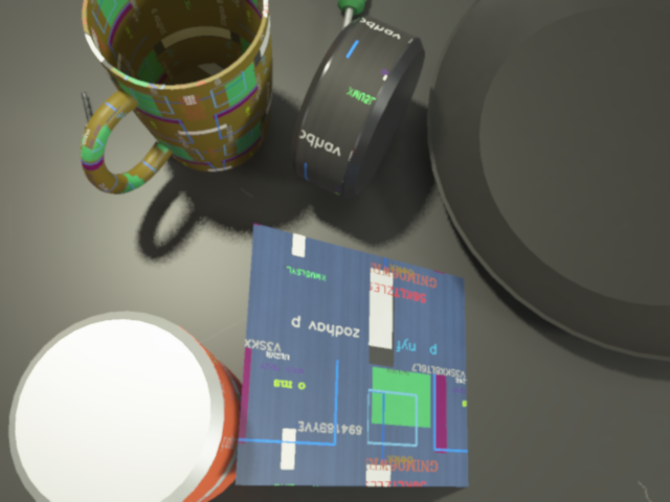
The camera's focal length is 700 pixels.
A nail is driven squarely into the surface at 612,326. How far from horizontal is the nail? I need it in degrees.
59

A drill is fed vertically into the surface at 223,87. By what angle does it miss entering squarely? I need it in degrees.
89

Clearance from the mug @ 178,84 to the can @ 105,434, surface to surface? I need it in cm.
7.3

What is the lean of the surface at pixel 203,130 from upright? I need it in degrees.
3

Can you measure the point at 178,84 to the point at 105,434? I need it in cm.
21.7

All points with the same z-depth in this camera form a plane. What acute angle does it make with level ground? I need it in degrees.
17

